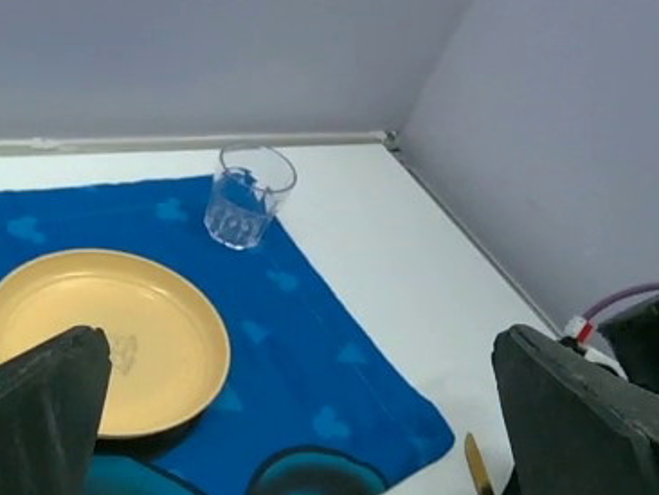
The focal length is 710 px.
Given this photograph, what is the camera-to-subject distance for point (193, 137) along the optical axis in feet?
2.892

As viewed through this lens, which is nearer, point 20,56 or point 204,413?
point 204,413

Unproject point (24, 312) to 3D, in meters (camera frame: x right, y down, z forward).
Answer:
(-0.251, 0.053, 0.576)

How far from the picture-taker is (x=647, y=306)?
0.487 metres

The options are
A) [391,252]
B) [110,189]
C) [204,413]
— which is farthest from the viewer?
[391,252]

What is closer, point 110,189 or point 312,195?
point 110,189

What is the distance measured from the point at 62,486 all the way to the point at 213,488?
1.438ft

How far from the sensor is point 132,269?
64.8 centimetres

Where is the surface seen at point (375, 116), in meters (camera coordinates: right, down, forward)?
(0.069, -0.197, 1.065)

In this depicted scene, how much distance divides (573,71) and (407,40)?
230 mm

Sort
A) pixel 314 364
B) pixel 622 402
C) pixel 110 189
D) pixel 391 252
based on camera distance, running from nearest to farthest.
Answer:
pixel 622 402 → pixel 314 364 → pixel 110 189 → pixel 391 252

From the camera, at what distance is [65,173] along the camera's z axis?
0.734 meters

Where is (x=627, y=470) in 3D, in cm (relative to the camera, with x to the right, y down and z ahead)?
(3.6, 2.7, 8.5)

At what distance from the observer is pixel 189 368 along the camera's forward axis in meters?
0.603

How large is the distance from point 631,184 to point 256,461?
1.835 ft

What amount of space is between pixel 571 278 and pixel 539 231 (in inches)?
3.00

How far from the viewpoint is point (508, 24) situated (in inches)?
37.35

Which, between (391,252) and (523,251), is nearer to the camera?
(391,252)

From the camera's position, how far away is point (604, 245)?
87.4cm

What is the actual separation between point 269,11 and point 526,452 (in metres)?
0.764

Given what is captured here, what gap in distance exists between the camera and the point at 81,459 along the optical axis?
13.4 cm

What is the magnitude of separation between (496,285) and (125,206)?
18.38 inches

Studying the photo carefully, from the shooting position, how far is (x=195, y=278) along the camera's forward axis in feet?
2.274
